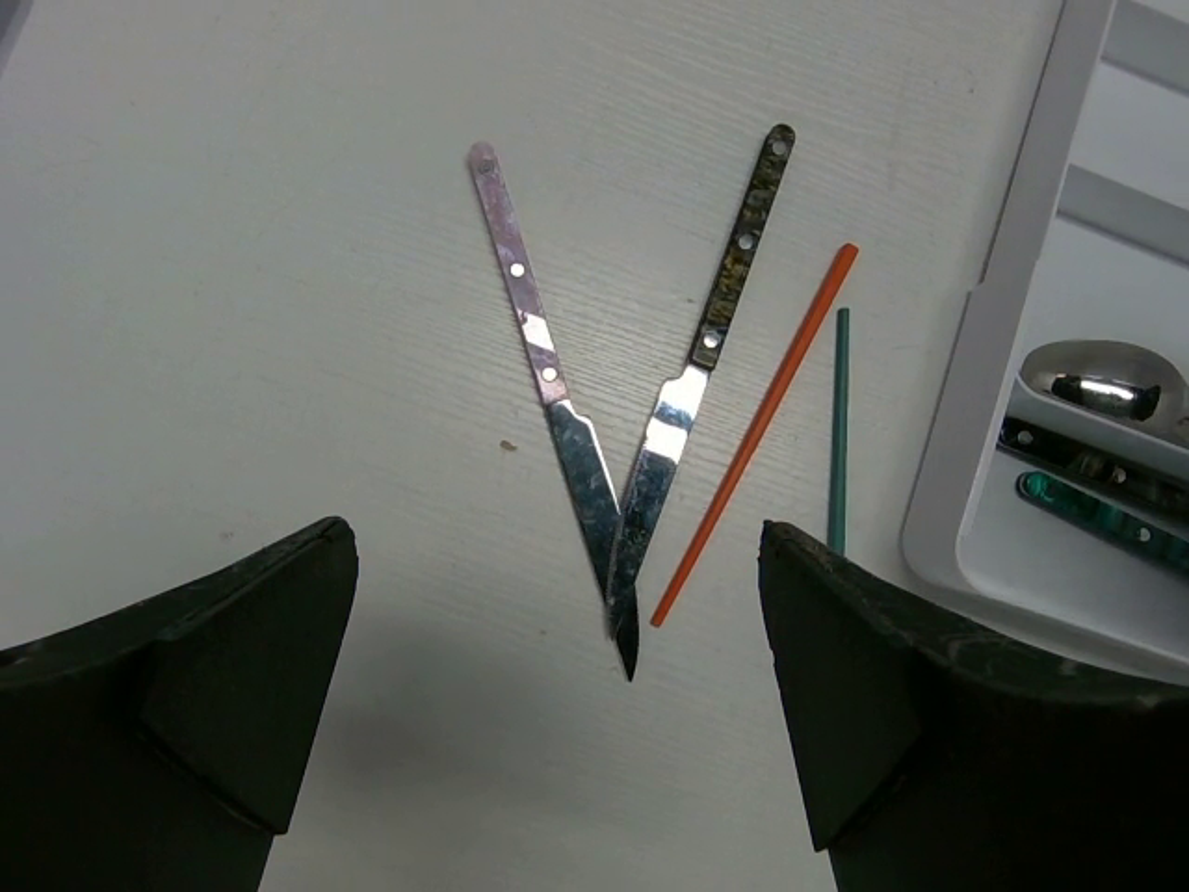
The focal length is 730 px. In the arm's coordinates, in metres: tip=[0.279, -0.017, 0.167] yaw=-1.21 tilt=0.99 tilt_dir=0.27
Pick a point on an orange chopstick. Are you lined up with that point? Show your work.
Orange chopstick: at (848, 251)
Going straight down, the gripper lands at: (523, 529)
Error right in the picture ≈ 0.143 m
Error up in the picture ≈ 0.122 m
Picture right, in the arm's axes = (cos(yaw), sin(yaw)) = (cos(-1.21), sin(-1.21)) = (0.353, -0.936)
Picture up, in the arm's axes = (-sin(yaw), cos(yaw)) = (0.936, 0.353)
Move = error right · picture right + error up · picture up = 0.143 · (0.353, -0.936) + 0.122 · (0.936, 0.353) = (0.165, -0.091) m
Goal = tip + move = (0.279, -0.017) + (0.165, -0.091) = (0.444, -0.108) m
Length of the move = √(0.165² + (-0.091)²) = 0.188 m
Lined up (within 0.02 m)? 0.188 ≥ 0.02, so no
